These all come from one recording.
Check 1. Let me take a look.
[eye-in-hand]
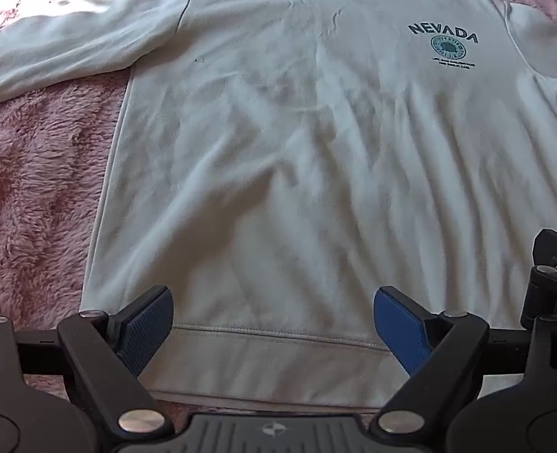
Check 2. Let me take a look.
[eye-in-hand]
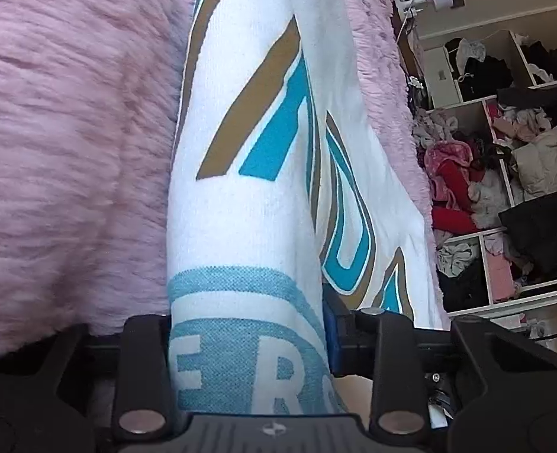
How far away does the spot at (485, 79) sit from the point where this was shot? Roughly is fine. 92 in.
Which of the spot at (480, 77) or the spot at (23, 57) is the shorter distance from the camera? The spot at (23, 57).
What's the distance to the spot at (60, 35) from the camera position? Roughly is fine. 3 in.
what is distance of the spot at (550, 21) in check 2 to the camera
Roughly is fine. 86 in.
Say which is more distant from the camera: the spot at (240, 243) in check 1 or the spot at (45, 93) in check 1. The spot at (45, 93) in check 1.
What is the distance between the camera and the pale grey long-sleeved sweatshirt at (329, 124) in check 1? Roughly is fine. 16 in.
